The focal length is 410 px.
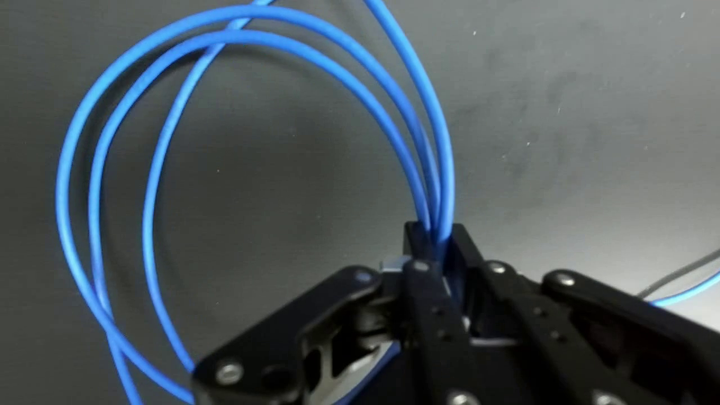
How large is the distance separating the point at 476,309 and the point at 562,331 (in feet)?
0.140

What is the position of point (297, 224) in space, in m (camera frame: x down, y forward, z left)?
(0.014, 0.298, 0.047)

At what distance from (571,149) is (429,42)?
13.5 centimetres

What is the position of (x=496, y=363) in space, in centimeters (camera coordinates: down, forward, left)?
(3.5, 9.0, -3.0)

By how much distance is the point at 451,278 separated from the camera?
0.526 ft

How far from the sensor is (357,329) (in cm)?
12.1

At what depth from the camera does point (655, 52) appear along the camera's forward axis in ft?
0.898

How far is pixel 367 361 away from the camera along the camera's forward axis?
0.124 m

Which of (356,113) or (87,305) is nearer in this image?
(356,113)

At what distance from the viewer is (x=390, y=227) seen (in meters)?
0.310

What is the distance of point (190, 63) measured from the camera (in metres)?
0.238

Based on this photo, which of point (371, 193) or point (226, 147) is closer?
point (226, 147)

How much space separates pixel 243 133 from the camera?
261 mm

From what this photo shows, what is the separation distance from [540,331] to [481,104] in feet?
0.687

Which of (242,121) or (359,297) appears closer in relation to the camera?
(359,297)

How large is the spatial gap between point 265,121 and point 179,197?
79mm

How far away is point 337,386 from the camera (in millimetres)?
113

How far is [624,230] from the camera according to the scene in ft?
1.127

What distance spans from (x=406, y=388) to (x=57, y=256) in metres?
0.296

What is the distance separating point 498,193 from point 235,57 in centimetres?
20.4

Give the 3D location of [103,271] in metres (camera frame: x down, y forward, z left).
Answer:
(0.048, 0.294, 0.183)

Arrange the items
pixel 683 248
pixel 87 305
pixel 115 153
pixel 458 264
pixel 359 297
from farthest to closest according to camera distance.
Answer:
pixel 683 248
pixel 87 305
pixel 115 153
pixel 458 264
pixel 359 297

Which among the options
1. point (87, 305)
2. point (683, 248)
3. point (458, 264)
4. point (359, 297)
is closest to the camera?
point (359, 297)
